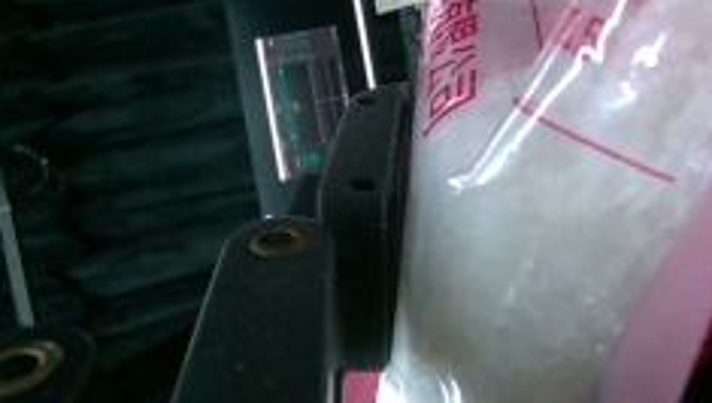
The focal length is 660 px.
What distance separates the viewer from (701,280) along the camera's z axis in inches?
2.35

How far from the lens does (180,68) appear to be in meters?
2.410

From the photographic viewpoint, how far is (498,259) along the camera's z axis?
77 millimetres

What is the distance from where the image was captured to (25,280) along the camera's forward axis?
2.691 m

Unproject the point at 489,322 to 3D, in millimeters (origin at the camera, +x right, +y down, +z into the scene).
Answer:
(16, 14, 78)

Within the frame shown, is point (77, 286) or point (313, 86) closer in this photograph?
point (313, 86)

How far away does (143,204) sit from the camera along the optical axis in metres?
2.550

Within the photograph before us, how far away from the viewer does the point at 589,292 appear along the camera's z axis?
0.069 meters

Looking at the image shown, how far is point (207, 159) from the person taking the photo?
246.6 centimetres

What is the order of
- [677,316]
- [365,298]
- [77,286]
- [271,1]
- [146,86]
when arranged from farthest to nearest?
[77,286] → [146,86] → [271,1] → [365,298] → [677,316]

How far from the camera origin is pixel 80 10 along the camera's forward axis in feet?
7.970

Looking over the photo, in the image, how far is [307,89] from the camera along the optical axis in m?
1.853

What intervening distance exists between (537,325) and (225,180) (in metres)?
2.445

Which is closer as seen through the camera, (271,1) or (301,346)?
(301,346)

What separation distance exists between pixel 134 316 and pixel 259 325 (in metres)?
2.746

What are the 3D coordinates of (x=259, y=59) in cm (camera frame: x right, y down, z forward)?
(-26.4, -39.8, 185.8)

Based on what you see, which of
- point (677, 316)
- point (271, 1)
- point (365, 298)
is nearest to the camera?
point (677, 316)

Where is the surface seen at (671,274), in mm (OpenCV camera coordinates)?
(31, 7, 62)

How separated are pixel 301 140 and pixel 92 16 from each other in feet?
3.464

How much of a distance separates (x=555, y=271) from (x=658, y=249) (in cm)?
1.2

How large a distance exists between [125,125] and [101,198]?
0.292 m

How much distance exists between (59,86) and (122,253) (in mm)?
647

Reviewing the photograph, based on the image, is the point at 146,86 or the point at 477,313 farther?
the point at 146,86
